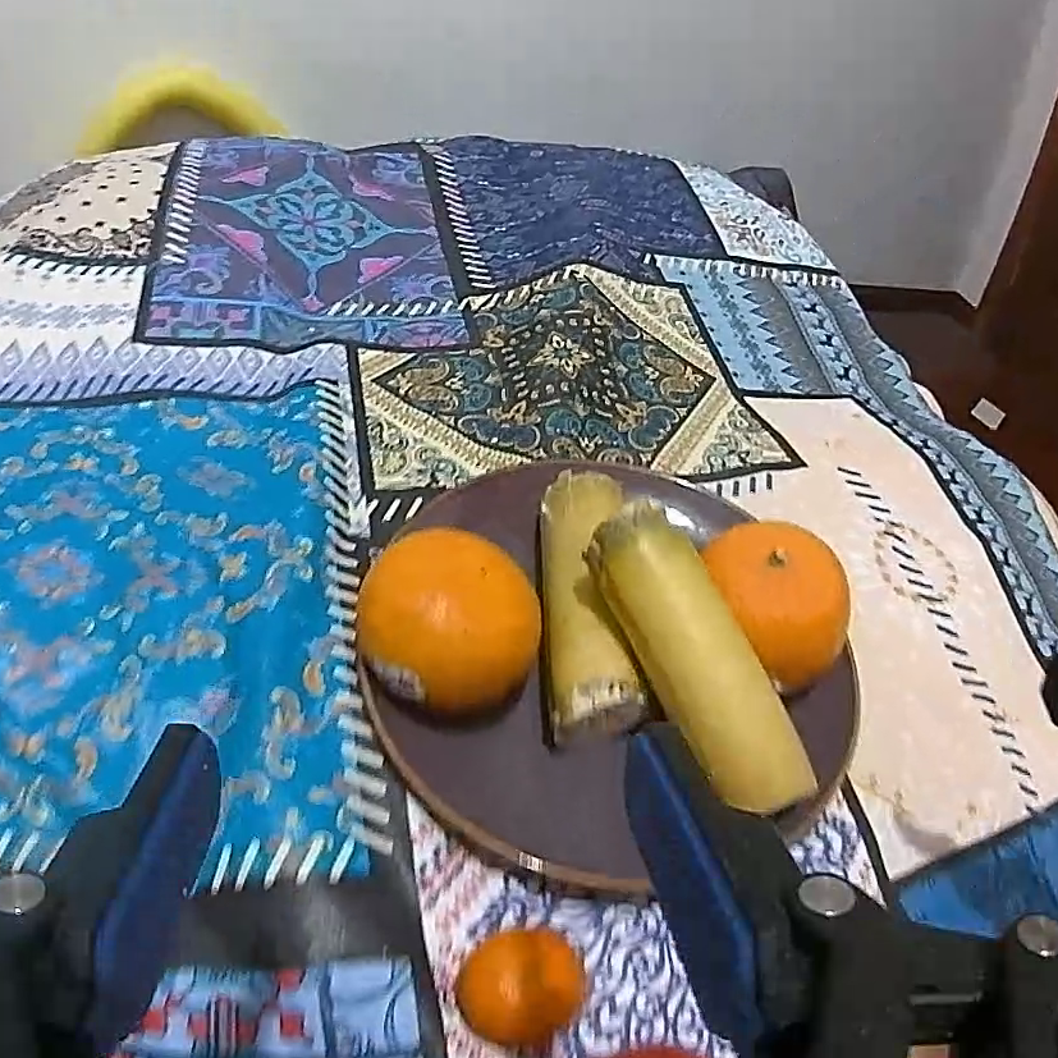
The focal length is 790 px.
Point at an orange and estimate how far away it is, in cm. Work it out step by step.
Pixel: (448, 609)
Endpoints: (449, 529), (449, 714)
Size in the image = 714 - 529 = 185 px
Physical size: about 6.2 cm
Depth = focal length * physical size / size in the image = 790 * 6.2 / 185 = 26.5 cm
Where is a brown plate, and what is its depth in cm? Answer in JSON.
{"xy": [534, 806], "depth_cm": 24.8}
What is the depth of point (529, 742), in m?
0.27
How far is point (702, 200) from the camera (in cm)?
56.7
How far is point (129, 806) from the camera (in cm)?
9.2
